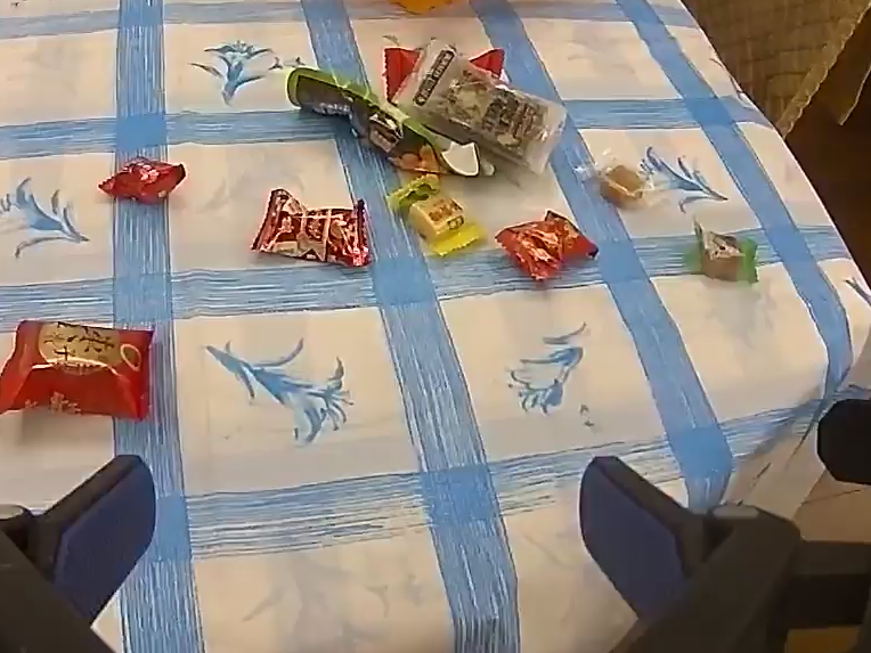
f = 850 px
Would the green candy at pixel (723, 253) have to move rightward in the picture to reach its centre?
No

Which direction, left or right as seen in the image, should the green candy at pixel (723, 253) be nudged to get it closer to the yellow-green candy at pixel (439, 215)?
Left

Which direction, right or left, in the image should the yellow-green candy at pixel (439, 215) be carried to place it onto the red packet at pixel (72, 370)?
Left

